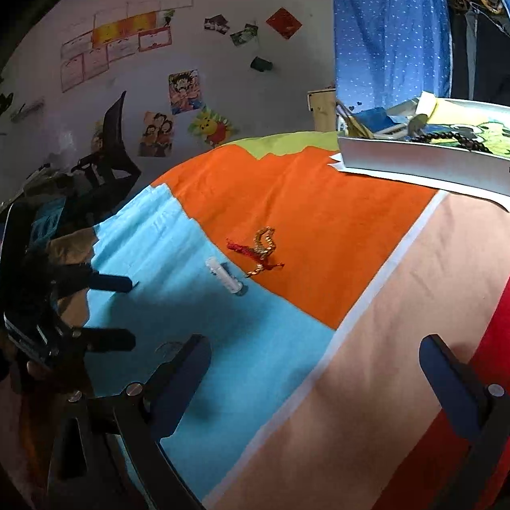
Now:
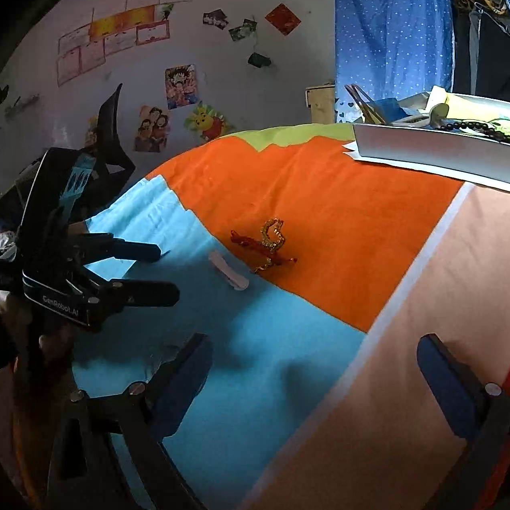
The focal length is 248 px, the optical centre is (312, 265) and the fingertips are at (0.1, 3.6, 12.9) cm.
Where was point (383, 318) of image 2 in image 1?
[351, 317]
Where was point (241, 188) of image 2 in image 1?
[239, 197]
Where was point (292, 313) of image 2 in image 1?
[277, 313]
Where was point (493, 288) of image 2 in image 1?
[458, 291]
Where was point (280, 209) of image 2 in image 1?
[273, 217]
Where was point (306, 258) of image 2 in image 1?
[292, 263]
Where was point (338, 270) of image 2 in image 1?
[318, 274]
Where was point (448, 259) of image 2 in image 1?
[415, 265]
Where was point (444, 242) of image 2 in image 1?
[413, 249]
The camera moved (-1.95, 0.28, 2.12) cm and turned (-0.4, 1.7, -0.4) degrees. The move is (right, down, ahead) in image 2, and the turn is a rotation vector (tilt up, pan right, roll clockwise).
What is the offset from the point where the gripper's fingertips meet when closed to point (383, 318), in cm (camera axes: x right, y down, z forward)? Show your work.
In image 1: (351, 317)
Lens distortion: small
With the camera's turn undone = (351, 317) rotated by (0.4, -1.7, 0.4) degrees = (343, 315)
Shift in x = 343 - 383 = -40 px
Pixels from centre = 343 - 312 = 31 px
Depth = (focal length × move right - pixels from centre × move ahead) / shift = (248 × (-1.95) - 31 × 2.12) / (-40) = (-483.6 - 65.72) / (-40) = -549.32 / (-40) = 13.7 cm
Right of the camera ≈ 4.2 cm
Down from the camera ≈ 3.1 cm
From the fingertips = (right, down, depth) - fingertips = (4.2, 3.1, 13.7) - (0.1, 3.6, 12.9) = (4.1, -0.5, 0.8) cm
Would the fingertips close on that exact spot? maybe
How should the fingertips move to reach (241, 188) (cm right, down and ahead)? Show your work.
In image 1: (239, 197)
Lens distortion: too large to triangulate
Depth ≈ 32.0 cm
Right of the camera ≈ -9.9 cm
Down from the camera ≈ -10.6 cm
From the fingertips = (right, down, depth) - fingertips = (-9.9, -10.6, 32.0) - (0.1, 3.6, 12.9) = (-10.0, -14.2, 19.1) cm
Would the fingertips close on that exact spot? no
